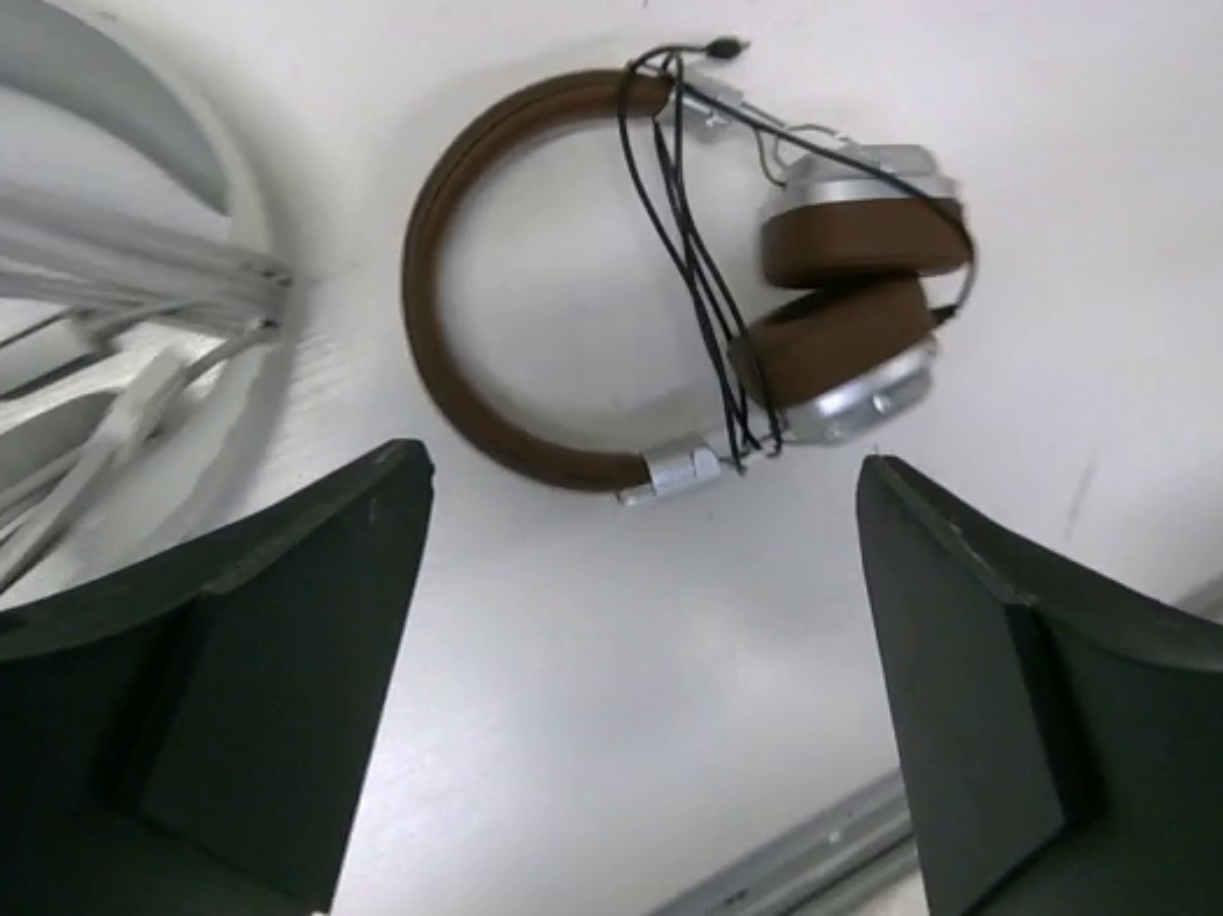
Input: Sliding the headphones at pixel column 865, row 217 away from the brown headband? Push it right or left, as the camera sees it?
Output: right
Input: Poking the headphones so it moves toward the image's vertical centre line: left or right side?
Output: right
